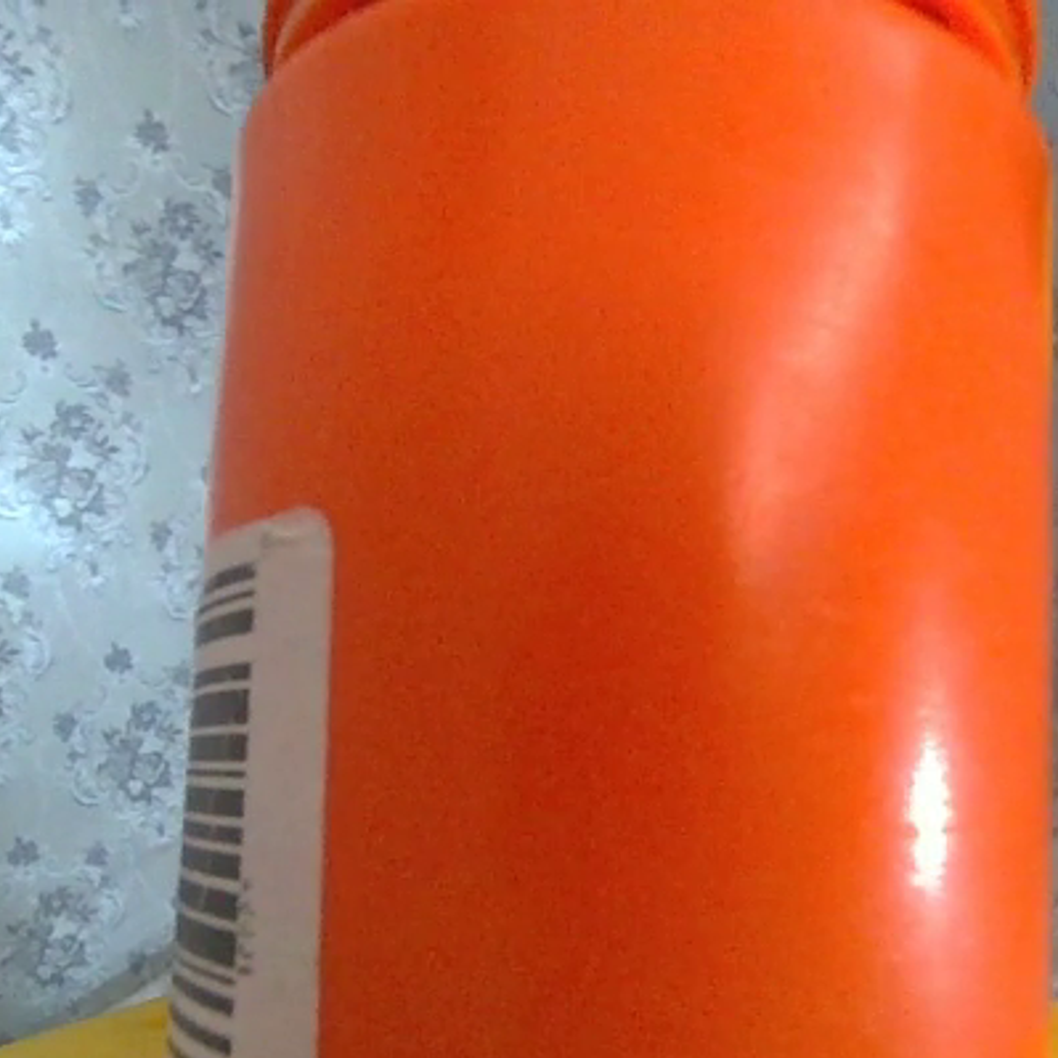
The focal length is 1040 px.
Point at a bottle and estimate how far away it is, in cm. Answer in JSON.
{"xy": [619, 640], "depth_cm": 4.9}
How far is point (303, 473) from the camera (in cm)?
5.5
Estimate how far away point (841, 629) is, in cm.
5.1
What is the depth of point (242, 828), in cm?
5.5
